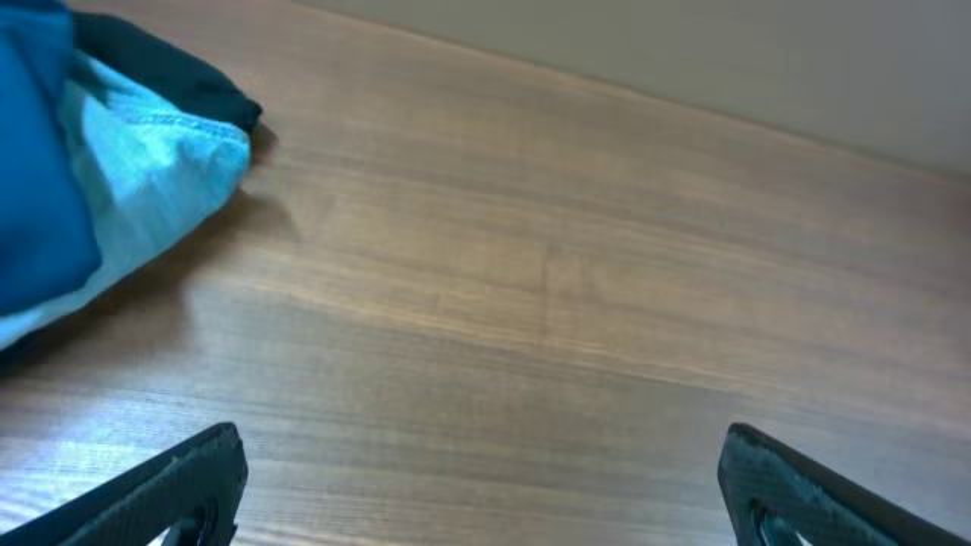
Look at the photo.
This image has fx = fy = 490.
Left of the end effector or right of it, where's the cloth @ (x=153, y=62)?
Left
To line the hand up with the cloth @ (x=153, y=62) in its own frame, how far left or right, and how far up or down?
Left by 23.8 centimeters; up by 5.5 centimeters
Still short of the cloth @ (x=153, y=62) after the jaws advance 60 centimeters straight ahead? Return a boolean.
False
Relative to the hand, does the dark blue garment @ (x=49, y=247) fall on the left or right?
Left
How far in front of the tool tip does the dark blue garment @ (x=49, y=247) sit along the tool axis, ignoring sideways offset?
12.5 centimeters
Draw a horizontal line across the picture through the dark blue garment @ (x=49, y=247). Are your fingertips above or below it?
Below
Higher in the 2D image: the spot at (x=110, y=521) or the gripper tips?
The gripper tips
